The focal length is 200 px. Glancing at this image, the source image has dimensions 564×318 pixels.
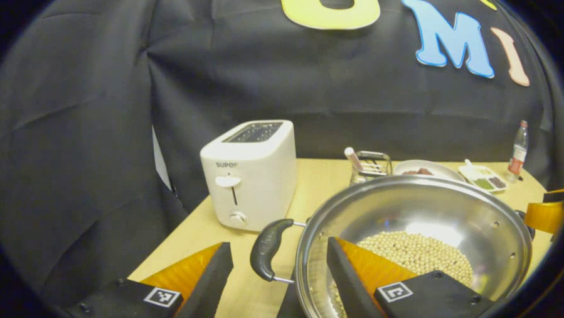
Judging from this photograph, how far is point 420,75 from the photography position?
452 mm

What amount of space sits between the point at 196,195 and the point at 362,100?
0.77m

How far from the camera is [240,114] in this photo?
620mm

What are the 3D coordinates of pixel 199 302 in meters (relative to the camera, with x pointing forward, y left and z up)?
(0.064, 0.037, -0.076)

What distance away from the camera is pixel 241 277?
0.799ft

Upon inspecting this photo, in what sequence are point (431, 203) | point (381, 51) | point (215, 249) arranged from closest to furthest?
point (215, 249) → point (431, 203) → point (381, 51)

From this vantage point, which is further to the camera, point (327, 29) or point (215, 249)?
point (327, 29)

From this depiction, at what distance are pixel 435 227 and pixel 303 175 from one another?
380 millimetres

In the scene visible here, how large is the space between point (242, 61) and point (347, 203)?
1.810 ft

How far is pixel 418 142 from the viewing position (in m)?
0.55

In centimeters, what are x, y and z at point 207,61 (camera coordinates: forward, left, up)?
(55.3, 24.1, 36.2)

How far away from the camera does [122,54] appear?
1.377 feet

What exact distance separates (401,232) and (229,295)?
259mm

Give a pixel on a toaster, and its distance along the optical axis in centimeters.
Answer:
[250, 176], 29.5 centimeters

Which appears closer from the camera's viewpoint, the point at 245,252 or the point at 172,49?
the point at 245,252

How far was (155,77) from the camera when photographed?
1.881 feet

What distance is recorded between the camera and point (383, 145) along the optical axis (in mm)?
579

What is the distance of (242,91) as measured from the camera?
587mm
